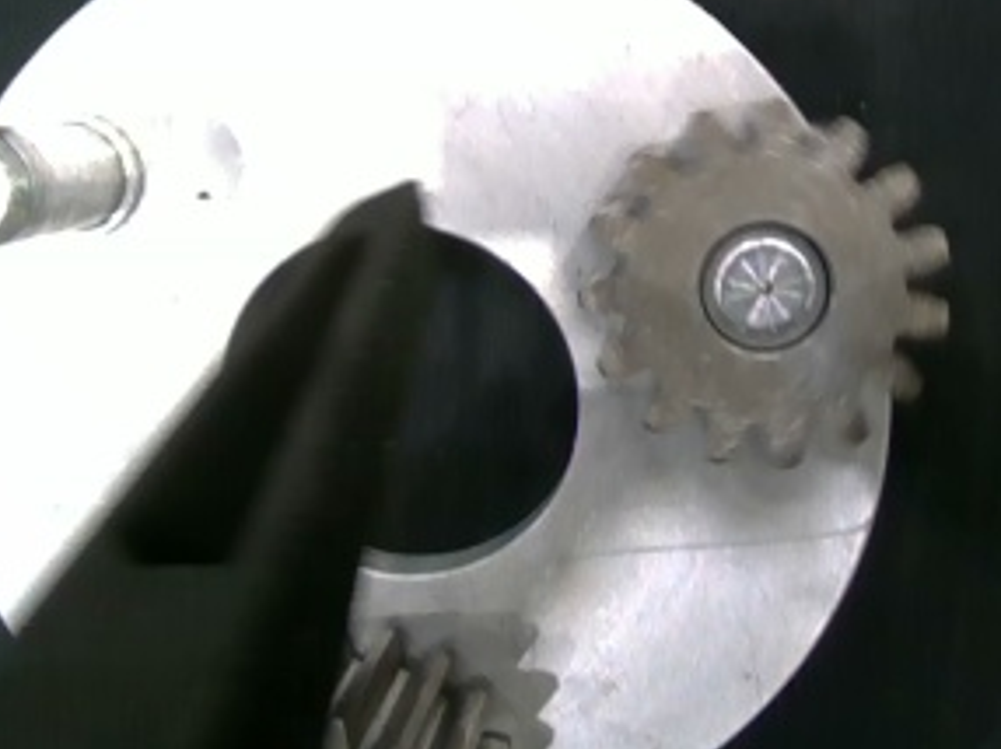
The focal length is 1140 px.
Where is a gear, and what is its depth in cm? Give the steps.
Position in the image: (757, 302)
Opposite edges: (766, 103), (766, 449)
Size in the image = 449 − 103 = 346 px
Physical size ≈ 3.8 cm
Distance from the camera = focal length × physical size / size in the image = 1140 × 3.8 / 346 = 12.5 cm
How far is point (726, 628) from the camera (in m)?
0.164
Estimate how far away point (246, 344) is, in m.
0.093
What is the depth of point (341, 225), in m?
0.112
